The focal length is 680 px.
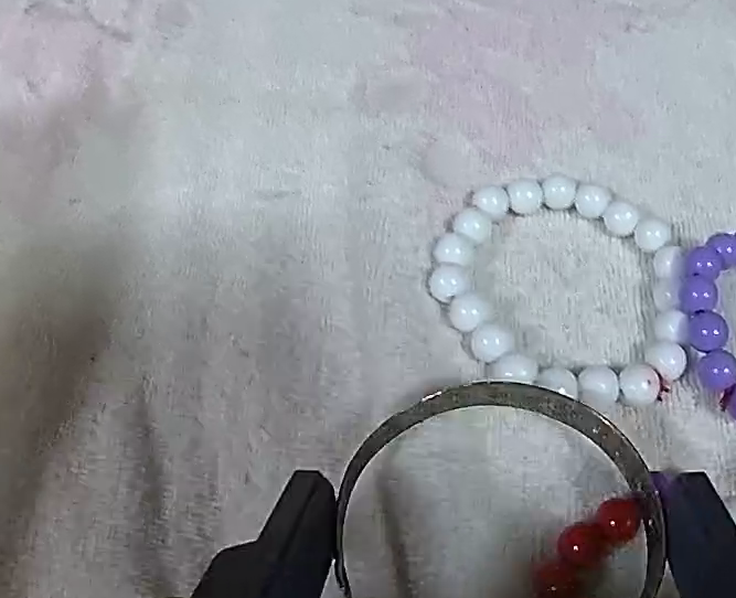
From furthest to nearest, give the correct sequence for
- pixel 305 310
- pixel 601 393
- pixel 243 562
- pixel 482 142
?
pixel 482 142 > pixel 305 310 > pixel 601 393 > pixel 243 562

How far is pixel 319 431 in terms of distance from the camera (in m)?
0.14

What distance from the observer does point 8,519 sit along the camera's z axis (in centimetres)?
13.6

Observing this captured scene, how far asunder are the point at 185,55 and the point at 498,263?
13.6 cm

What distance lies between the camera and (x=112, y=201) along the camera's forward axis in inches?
7.38

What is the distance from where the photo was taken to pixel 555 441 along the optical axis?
0.447 ft

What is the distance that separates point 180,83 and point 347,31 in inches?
2.30

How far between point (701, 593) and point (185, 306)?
0.431ft

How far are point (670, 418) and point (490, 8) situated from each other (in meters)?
0.16

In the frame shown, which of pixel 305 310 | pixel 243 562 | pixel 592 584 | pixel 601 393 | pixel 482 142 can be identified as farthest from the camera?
pixel 482 142

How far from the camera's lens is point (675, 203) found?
6.61 inches

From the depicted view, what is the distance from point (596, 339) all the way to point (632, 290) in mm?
17

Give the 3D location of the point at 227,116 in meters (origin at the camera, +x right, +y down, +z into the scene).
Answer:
(-0.044, -0.055, 0.200)

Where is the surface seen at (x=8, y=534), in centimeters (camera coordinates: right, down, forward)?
(-8.5, 5.2, 13.4)

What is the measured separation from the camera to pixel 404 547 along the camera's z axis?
0.420 feet

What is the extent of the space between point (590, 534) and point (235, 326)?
9.3cm

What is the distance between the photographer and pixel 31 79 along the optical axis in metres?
0.22

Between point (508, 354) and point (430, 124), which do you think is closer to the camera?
point (508, 354)

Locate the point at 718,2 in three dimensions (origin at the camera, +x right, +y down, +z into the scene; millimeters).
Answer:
(133, -120, 223)

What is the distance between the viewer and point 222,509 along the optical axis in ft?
0.45

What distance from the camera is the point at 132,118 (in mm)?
206

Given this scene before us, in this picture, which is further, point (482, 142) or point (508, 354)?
point (482, 142)

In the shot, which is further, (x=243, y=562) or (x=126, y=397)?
(x=126, y=397)
